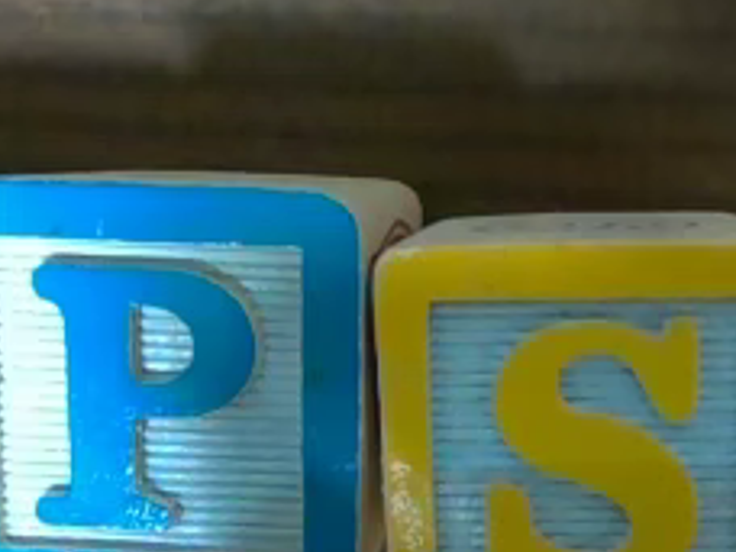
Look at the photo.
**Work out how far pixel [208, 434] is from the camera's viewpoint.**
Roughly 3.0 inches

**Work out how far pixel [430, 495] is from the camera's viewpoint.**
Roughly 2.9 inches

**Work out how far pixel [627, 314] is from the camera's viewpoint.**
Roughly 2.7 inches

